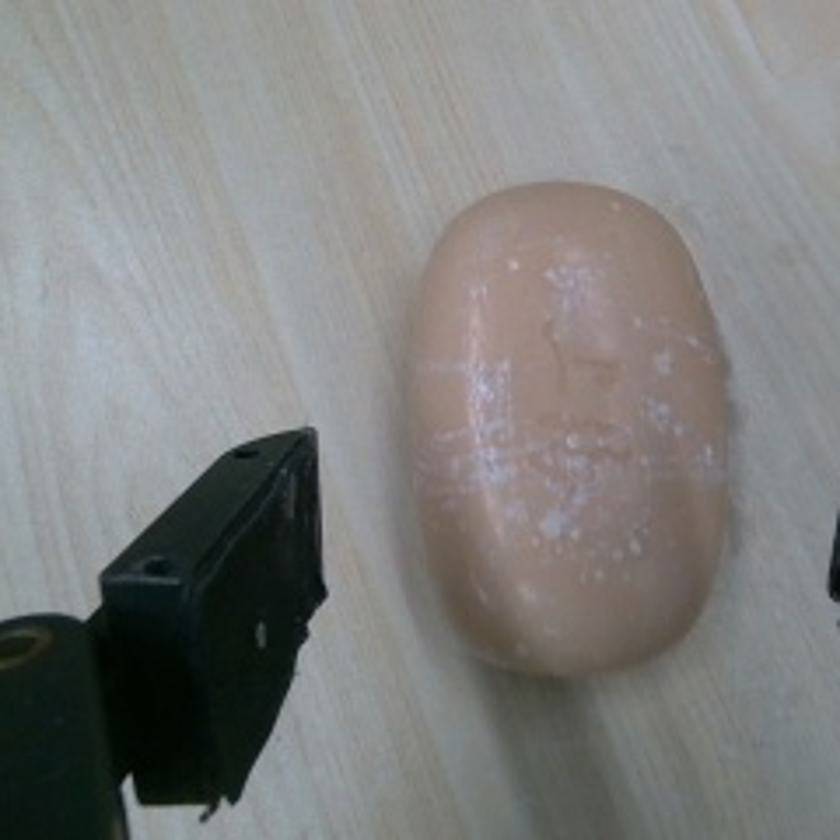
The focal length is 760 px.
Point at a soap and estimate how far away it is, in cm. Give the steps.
Position in the image: (568, 421)
Endpoints: (570, 183), (570, 673)
Apparent span = 673 - 183 = 490 px
Real span ≈ 8.9 cm
Depth = focal length * real span / apparent span = 760 * 8.9 / 490 = 13.8 cm
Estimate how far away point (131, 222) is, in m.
0.16
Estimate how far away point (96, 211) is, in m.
0.16
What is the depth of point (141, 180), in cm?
16.1
